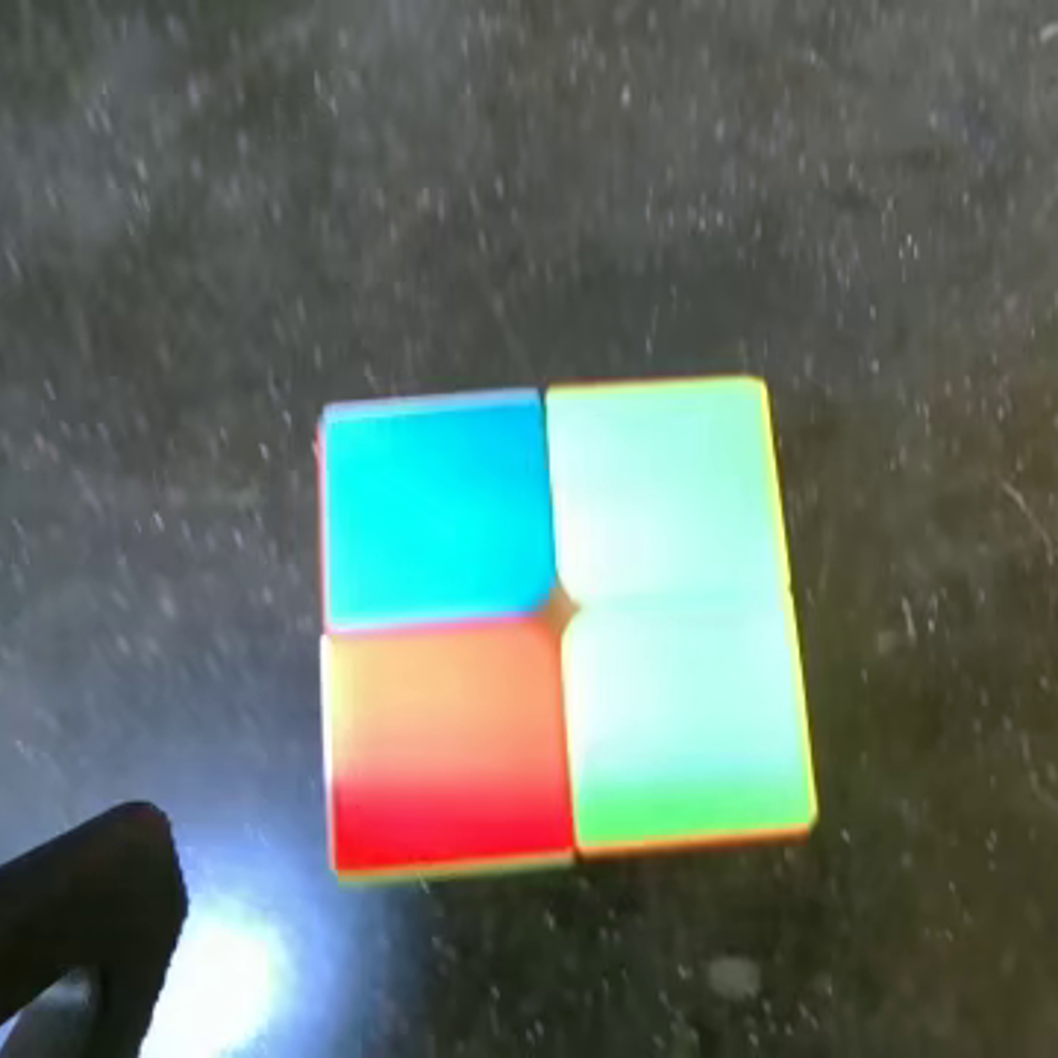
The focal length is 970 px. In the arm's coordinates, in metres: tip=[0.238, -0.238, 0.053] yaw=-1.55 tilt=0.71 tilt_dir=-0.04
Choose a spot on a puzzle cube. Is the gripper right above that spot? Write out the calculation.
Puzzle cube: pixel (562, 624)
Where the gripper would land: (641, 833)
Gap right in the image ≈ -0.009 m
Gap up in the image ≈ 0.021 m
Image right, in the arm's axes = (cos(yaw), sin(yaw)) = (cos(-1.55), sin(-1.55)) = (0.021, -1.000)
Image up, in the arm's axes = (-sin(yaw), cos(yaw)) = (1.000, 0.021)
Move = gap right × image right + gap up × image up = -0.009 × (0.021, -1.000) + 0.021 × (1.000, 0.021) = (0.021, 0.009) m
Goal = tip + move = (0.238, -0.238) + (0.021, 0.009) = (0.259, -0.229) m
Length of the move = √(0.021² + 0.009²) = 0.023 m
Lined up (within 0.02 m)? 0.023 ≥ 0.02, so no
